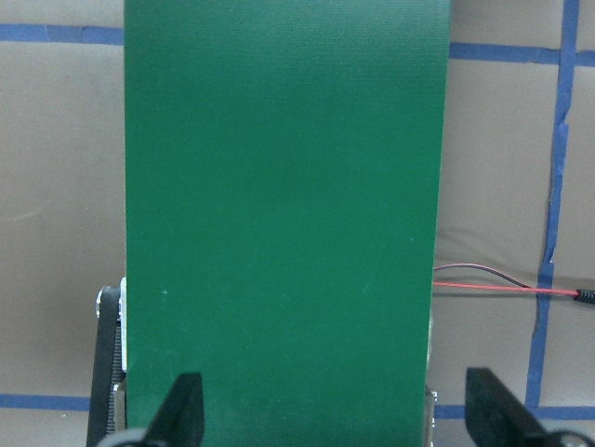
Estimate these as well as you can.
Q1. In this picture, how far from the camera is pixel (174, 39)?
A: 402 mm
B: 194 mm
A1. B

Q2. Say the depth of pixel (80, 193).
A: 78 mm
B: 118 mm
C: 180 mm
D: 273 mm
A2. D

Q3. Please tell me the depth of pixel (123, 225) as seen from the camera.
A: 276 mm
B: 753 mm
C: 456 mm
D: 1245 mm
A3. A

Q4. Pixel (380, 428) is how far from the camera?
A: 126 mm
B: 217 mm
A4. B

